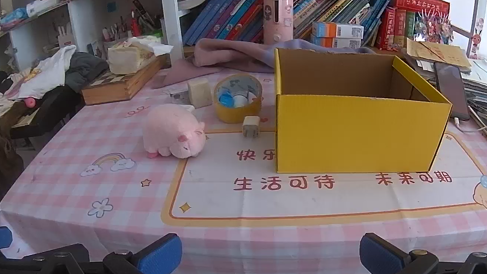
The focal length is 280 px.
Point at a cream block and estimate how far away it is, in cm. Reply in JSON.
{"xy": [199, 91], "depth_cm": 52.9}
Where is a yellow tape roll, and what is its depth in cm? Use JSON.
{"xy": [238, 97], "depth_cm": 51.0}
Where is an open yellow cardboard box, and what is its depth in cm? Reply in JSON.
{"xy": [356, 134], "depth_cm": 34.2}
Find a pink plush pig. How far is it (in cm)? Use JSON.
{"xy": [173, 132], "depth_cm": 37.9}
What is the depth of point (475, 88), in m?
0.54
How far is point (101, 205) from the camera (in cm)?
33.9
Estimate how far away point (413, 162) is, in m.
0.38
